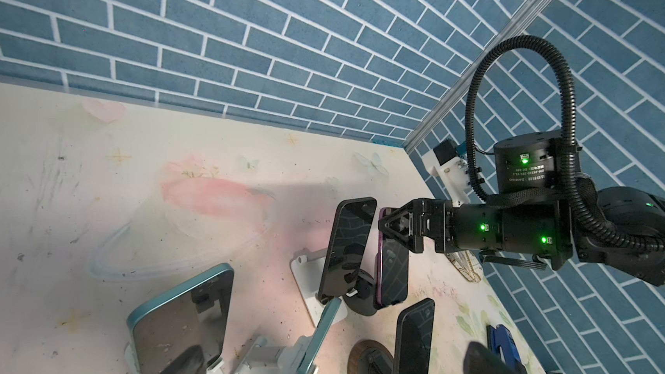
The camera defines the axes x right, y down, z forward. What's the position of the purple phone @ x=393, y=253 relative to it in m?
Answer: (0.099, 0.077, 0.428)
